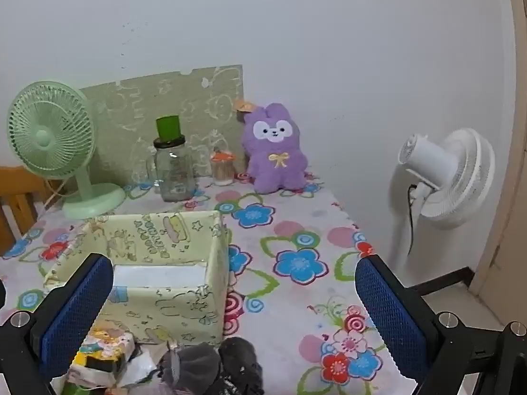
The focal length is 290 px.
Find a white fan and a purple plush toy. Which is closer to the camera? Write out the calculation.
White fan: pixel (455, 172), depth: about 59.2 cm
Purple plush toy: pixel (271, 133), depth: about 65.5 cm
Compare the depths: 59.2 < 65.5
Closer to the camera: white fan
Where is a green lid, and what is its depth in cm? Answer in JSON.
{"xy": [168, 125], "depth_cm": 60.6}
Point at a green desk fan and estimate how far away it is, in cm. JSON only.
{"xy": [50, 123], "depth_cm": 48.6}
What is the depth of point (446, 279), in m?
1.058
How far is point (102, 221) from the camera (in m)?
0.397
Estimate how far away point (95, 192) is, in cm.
68.7
